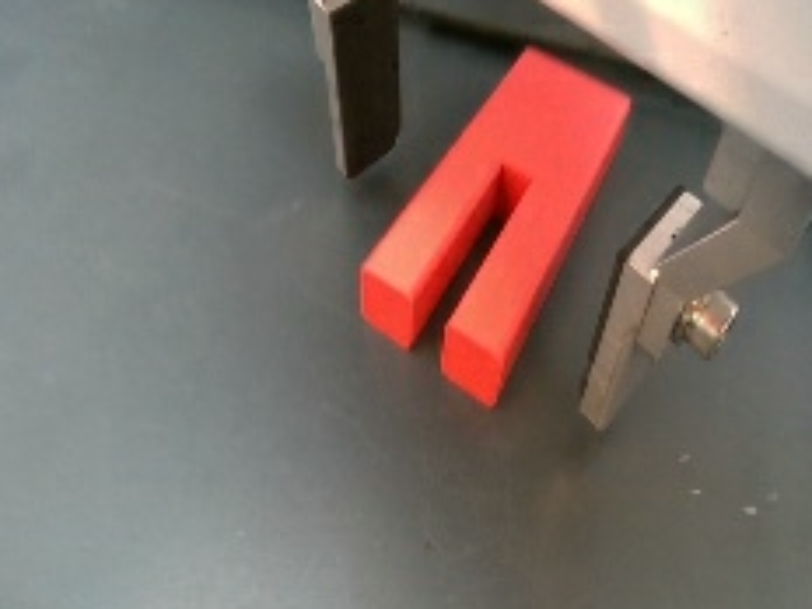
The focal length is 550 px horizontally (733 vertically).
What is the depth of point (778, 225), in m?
0.085
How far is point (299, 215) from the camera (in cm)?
16.5
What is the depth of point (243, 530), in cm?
11.8
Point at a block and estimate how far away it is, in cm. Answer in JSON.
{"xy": [537, 155], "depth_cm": 16.4}
